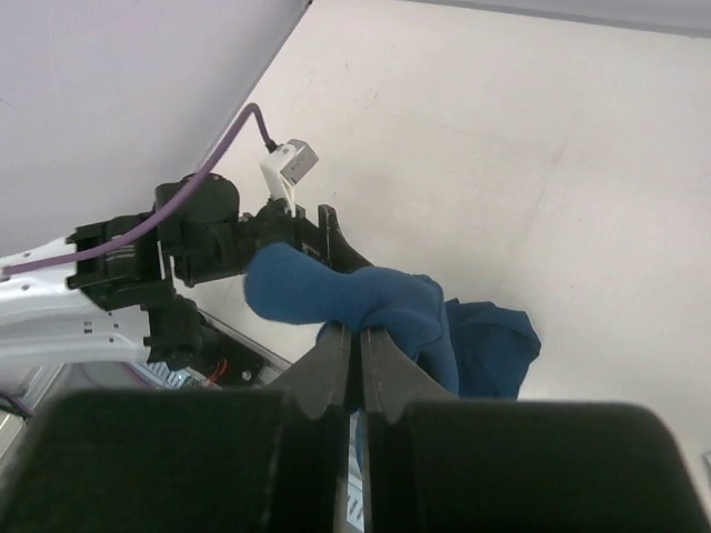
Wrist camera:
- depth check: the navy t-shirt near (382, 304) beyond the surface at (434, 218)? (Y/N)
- N.
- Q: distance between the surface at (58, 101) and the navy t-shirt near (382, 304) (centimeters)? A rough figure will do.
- Roughly 75 cm.
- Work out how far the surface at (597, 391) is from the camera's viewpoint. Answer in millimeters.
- I'd estimate 514 mm.
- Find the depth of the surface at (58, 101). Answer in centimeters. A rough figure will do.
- Approximately 66 cm.
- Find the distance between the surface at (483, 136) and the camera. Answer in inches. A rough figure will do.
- Estimated at 27 in.
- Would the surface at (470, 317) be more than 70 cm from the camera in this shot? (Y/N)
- N.
